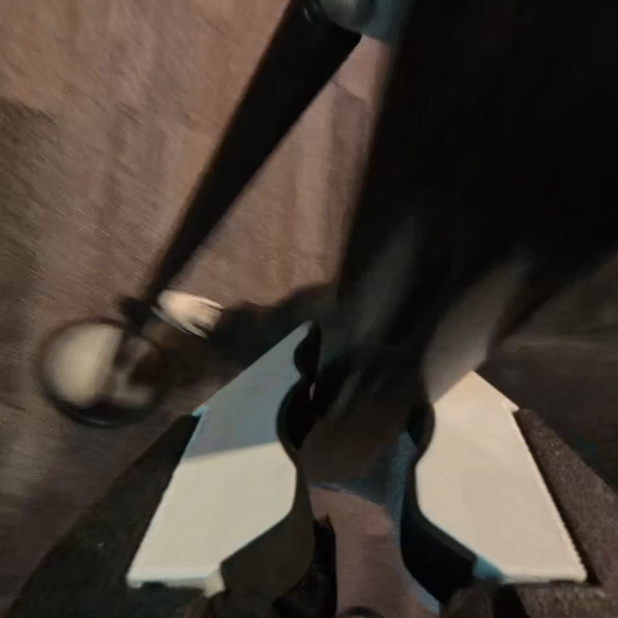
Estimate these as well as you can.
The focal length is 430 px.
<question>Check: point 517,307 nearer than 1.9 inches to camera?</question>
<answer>no</answer>
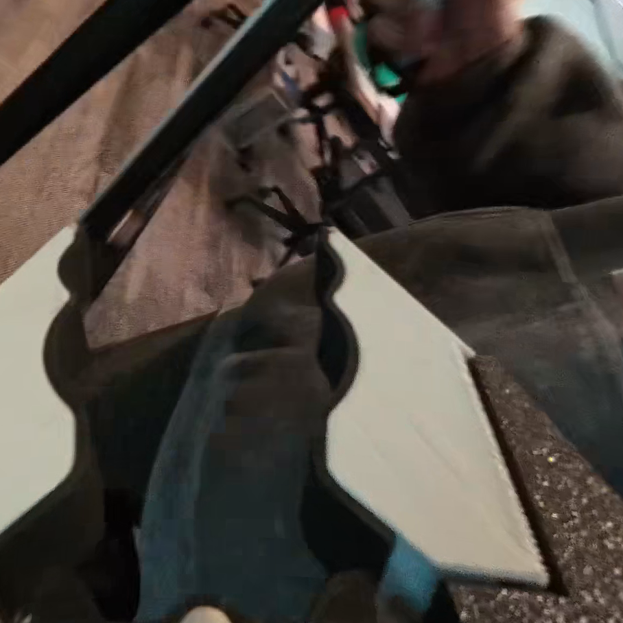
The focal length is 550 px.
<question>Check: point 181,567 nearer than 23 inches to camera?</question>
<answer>yes</answer>
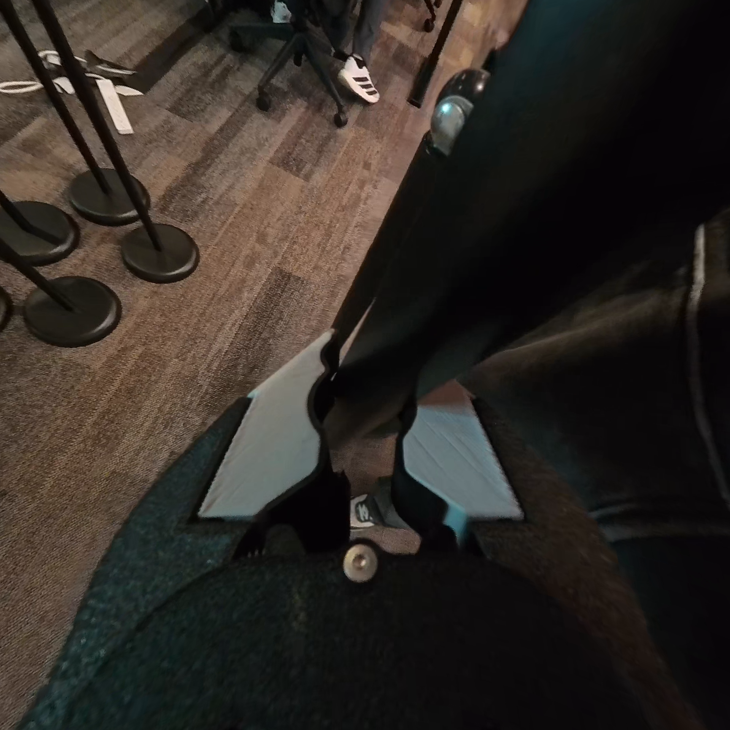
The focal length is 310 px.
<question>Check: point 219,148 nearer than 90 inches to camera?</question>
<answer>yes</answer>
